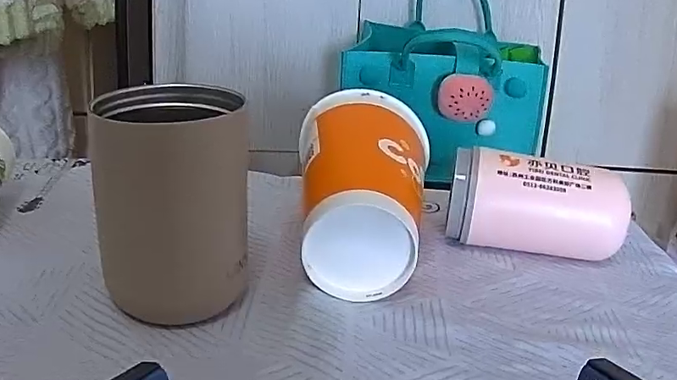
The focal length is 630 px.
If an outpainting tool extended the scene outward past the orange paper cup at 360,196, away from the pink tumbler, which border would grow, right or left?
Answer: left
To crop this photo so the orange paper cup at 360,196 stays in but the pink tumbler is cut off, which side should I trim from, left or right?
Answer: right
